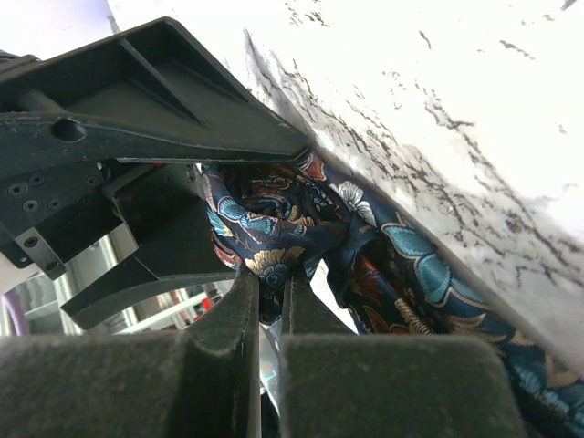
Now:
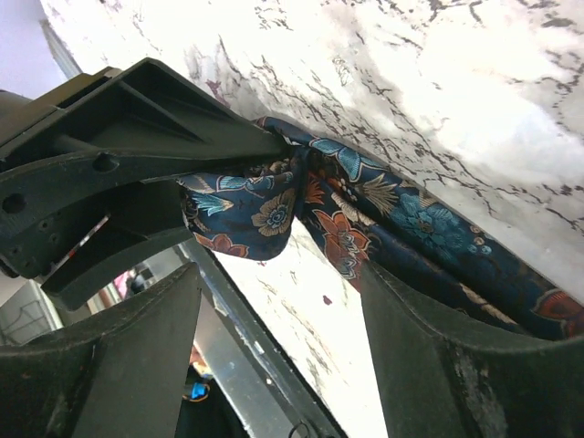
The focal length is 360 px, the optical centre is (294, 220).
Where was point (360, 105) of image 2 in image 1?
[421, 140]
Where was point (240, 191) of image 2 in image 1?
moved
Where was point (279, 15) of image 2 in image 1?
[313, 7]
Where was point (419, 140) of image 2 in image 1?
[515, 207]
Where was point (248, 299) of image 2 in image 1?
hidden
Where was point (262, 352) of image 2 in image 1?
hidden
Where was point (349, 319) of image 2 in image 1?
hidden
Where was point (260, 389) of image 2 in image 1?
hidden
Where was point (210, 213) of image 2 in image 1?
moved
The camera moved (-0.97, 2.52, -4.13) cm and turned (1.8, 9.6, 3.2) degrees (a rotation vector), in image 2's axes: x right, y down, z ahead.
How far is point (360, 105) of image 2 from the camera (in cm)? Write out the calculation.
Same point in image 1: (421, 140)
Lens distortion: small
Corrected for the turn = (421, 140) rotated by (-1.8, -9.6, -3.2) degrees = (352, 150)
Parallax in y = 150 - 105 = 45 px
Pixels from centre = 150 - 220 = -70 px
Depth = (focal length * move down - pixels from centre * move ahead) / parallax = (360 * 2.52 - (-70) * (-4.13)) / 45 = (907.2 - 289.1) / 45 = 618.1 / 45 = 13.7 cm
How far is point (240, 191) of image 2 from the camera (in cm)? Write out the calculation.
Same point in image 1: it moved, so can't triangulate
Depth ≈ 14.8 cm
